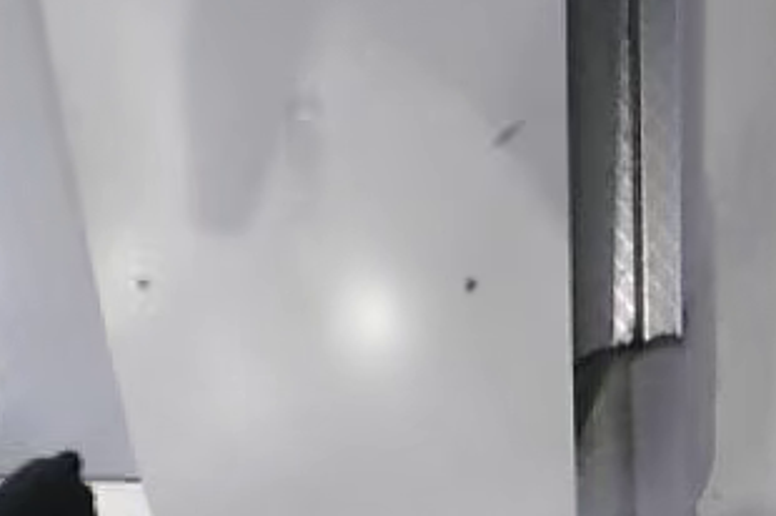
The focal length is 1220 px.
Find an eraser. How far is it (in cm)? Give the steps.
Pixel: (324, 221)
Opposite edges: (75, 164), (566, 156)
Size in the image = sqrt((566 - 75)**2 + (164 - 156)**2) = 491 px
True size ~ 6.1 cm
Depth = focal length * true size / size in the image = 1220 * 6.1 / 491 = 15.2 cm
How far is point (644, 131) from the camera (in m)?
0.174
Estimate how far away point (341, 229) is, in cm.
15.1
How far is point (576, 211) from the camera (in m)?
0.177
